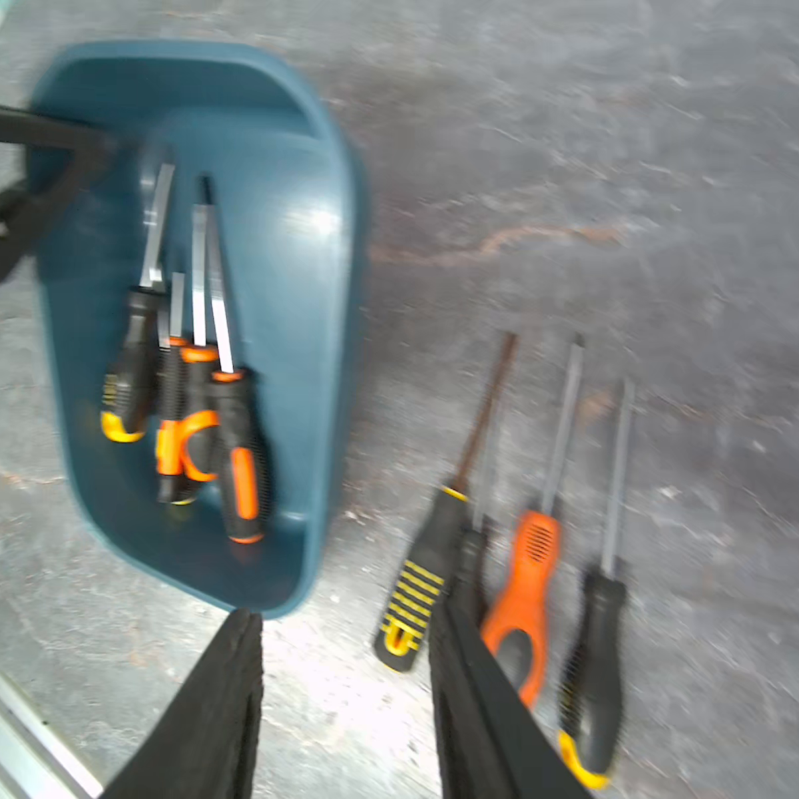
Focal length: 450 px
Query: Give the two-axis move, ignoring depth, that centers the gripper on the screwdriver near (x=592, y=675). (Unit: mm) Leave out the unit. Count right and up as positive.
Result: (+115, -122)
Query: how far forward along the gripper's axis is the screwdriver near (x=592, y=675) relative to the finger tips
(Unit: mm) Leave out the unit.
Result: 73
